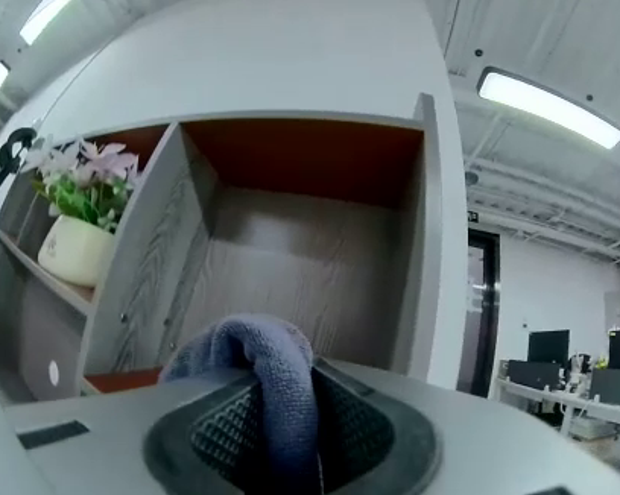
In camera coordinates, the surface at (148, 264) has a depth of 20.9 cm.
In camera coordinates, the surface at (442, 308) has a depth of 24.0 cm.
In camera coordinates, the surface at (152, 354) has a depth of 22.4 cm.
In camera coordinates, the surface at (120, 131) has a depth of 23.2 cm.
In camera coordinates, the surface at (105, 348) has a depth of 16.1 cm.
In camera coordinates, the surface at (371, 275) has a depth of 26.3 cm.
